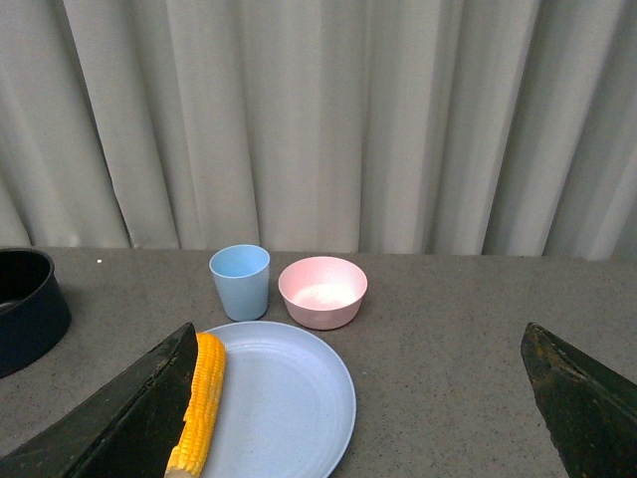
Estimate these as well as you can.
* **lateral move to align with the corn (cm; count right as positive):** -11.8
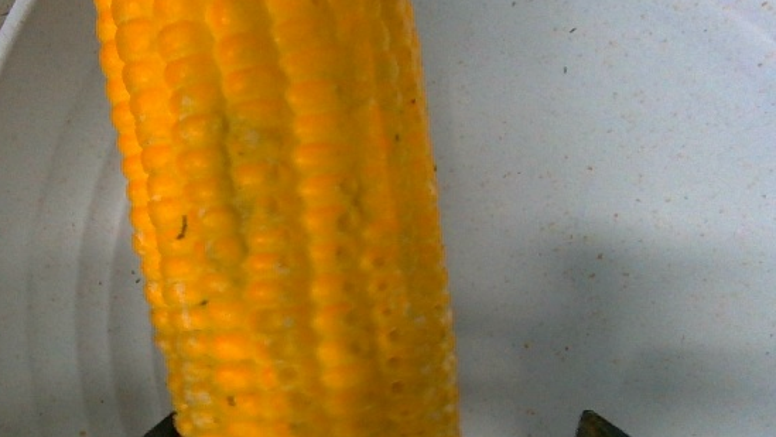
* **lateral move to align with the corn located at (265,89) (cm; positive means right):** -1.5
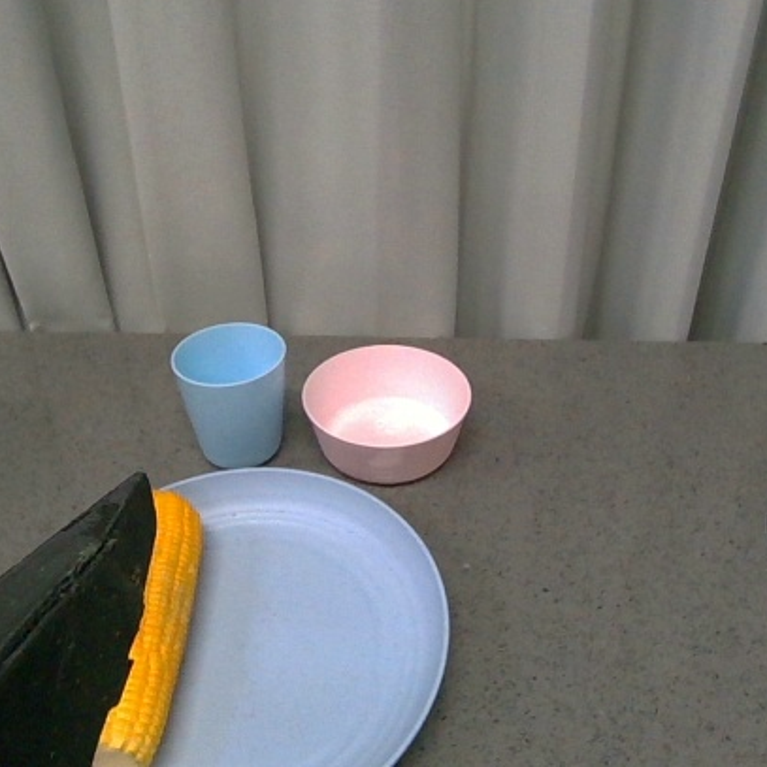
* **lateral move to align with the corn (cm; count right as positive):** -12.0
